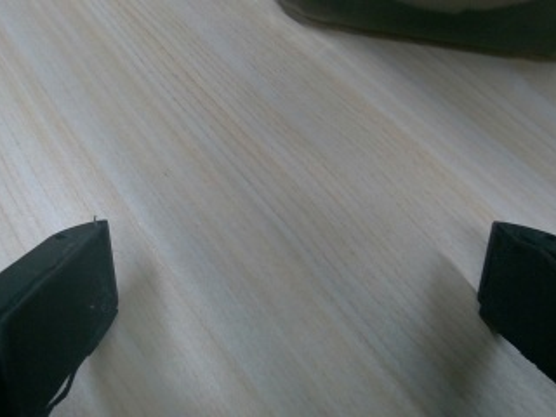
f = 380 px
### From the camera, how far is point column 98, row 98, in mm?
123

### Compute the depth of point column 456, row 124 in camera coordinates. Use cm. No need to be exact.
12

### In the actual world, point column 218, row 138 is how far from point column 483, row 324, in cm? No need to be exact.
9

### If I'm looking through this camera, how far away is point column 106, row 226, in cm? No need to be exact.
8

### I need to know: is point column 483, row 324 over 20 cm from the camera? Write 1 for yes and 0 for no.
0

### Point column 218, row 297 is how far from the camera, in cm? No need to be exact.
10

